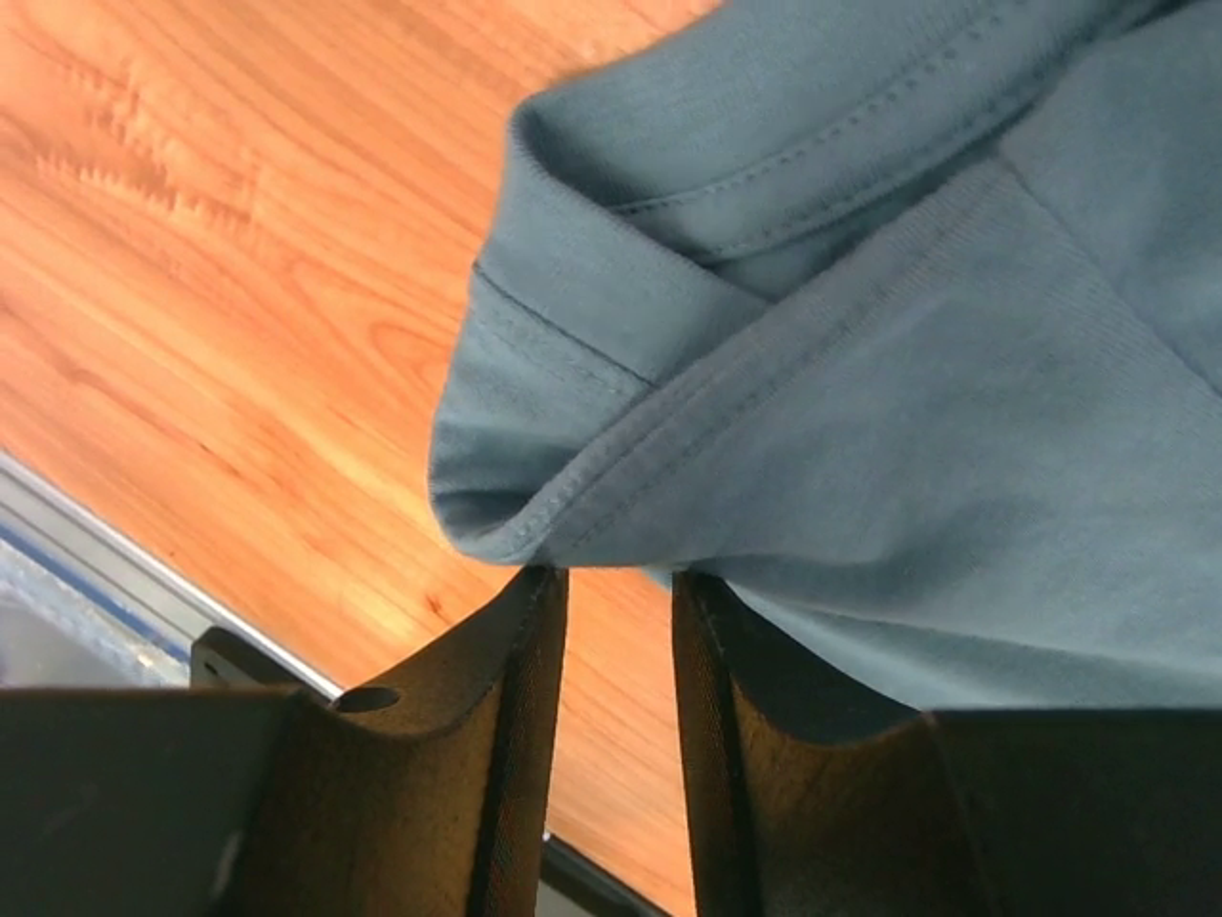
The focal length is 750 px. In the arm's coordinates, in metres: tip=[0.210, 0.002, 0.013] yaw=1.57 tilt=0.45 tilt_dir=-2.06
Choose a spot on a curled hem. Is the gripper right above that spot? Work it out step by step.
Curled hem: at (575, 488)
Spot straight below the gripper: (633, 541)
Offset right in the picture ≈ -0.005 m
Offset up in the picture ≈ 0.024 m
Picture right, in the arm's axes = (cos(yaw), sin(yaw)) = (cos(1.57), sin(1.57)) = (0.001, 1.000)
Picture up, in the arm's axes = (-sin(yaw), cos(yaw)) = (-1.000, 0.001)
Move = offset right × picture right + offset up × picture up = -0.005 × (0.001, 1.000) + 0.024 × (-1.000, 0.001) = (-0.024, -0.005) m
Target = tip + move = (0.210, 0.002) + (-0.024, -0.005) = (0.186, -0.003) m
Distance to move = √((-0.024)² + (-0.005)²) = 0.025 m
Lined up (within 0.02 m)? 0.025 ≥ 0.02, so no
